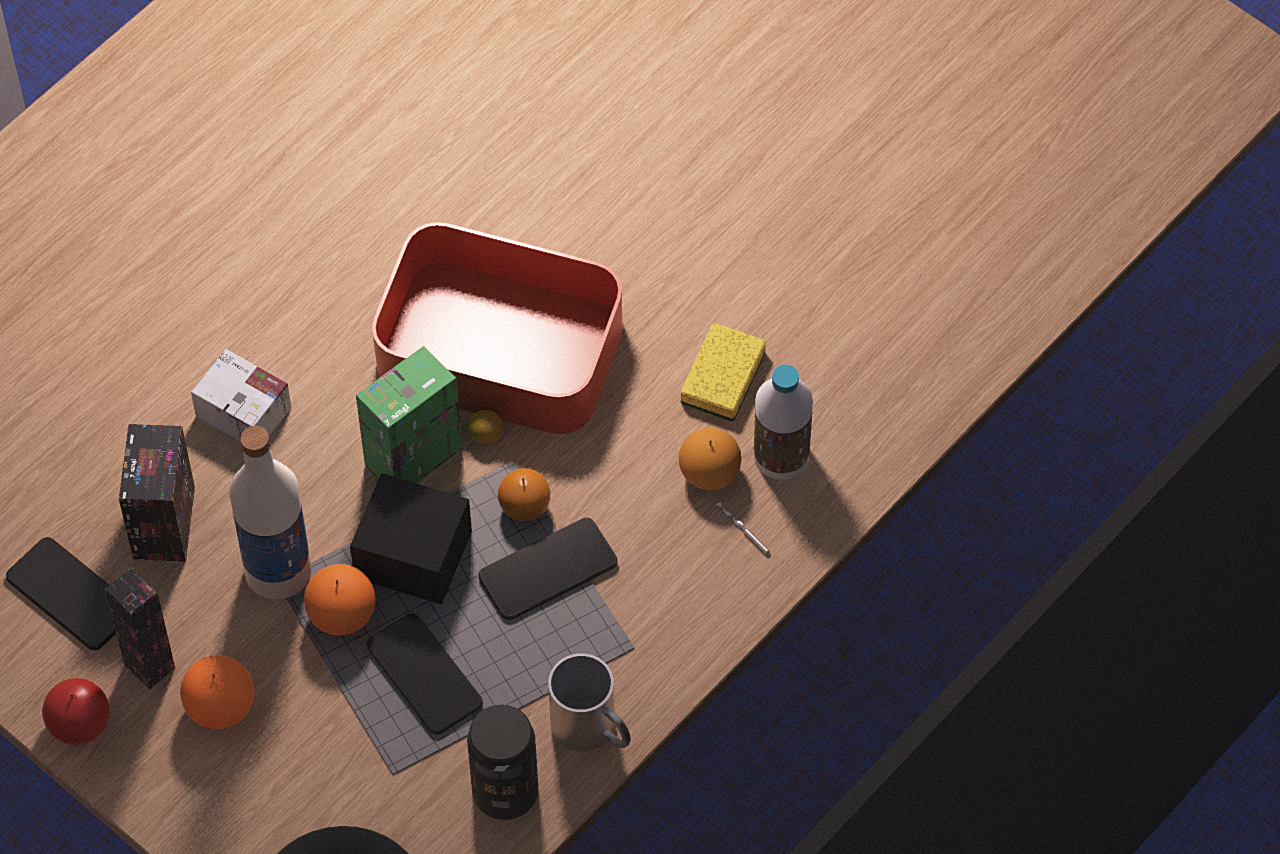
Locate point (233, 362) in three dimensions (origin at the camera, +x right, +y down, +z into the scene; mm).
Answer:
(-471, -75, 4616)

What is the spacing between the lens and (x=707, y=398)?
462.2cm

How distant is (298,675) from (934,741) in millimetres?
827

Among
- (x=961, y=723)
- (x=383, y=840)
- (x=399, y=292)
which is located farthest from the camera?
(x=399, y=292)

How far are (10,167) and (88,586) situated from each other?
0.593m

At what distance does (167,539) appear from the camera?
450.3 centimetres

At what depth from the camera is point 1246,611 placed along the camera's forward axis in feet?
15.785

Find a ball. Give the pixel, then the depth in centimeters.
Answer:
(485, 426), 459.2 centimeters

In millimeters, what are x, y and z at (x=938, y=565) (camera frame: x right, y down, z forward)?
(403, 187, 5386)

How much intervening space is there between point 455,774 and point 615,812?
82.0 centimetres

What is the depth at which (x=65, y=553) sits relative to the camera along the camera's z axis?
4545mm

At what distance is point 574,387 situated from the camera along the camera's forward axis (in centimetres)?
465.8

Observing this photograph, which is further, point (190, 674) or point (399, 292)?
point (399, 292)

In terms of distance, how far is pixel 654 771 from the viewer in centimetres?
523.4

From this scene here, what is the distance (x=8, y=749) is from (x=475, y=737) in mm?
1189

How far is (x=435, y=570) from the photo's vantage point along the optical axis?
14.600 feet

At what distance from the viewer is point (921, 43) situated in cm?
490.6
